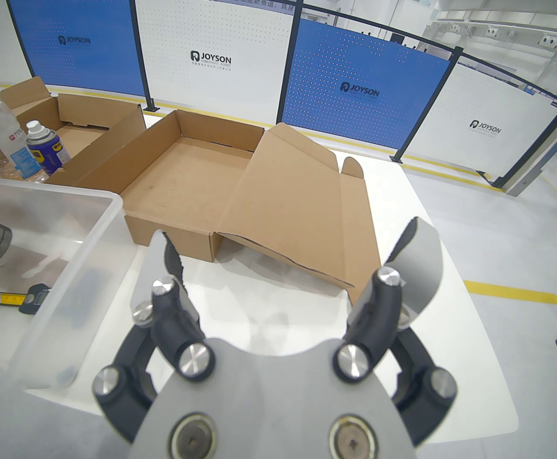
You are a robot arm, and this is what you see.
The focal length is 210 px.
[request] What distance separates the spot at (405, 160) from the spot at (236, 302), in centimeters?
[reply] I'd say 282 cm.
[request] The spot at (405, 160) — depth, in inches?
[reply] I'd estimate 96 in.
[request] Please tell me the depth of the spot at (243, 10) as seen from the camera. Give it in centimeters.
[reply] Approximately 170 cm.
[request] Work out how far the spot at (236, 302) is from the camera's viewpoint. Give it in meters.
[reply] It's 0.27 m away.
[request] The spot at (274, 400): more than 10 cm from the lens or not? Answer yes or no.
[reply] no
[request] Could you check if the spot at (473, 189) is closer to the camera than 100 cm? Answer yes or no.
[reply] no
